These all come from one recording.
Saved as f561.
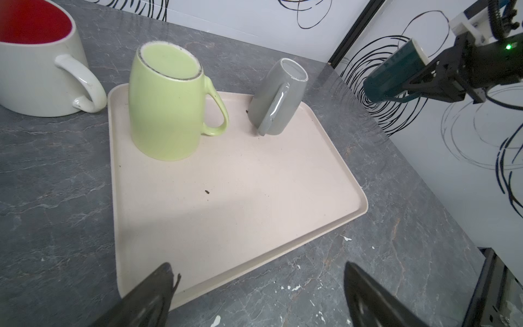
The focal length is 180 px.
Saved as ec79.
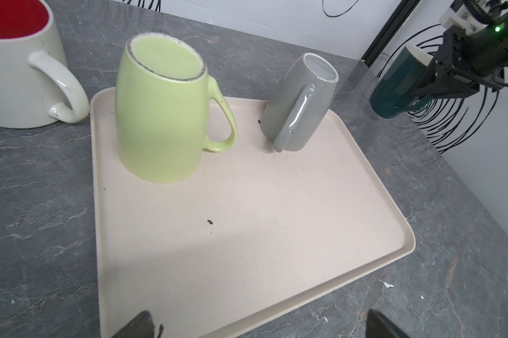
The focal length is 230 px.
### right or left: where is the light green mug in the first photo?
left

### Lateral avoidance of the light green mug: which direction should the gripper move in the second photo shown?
right

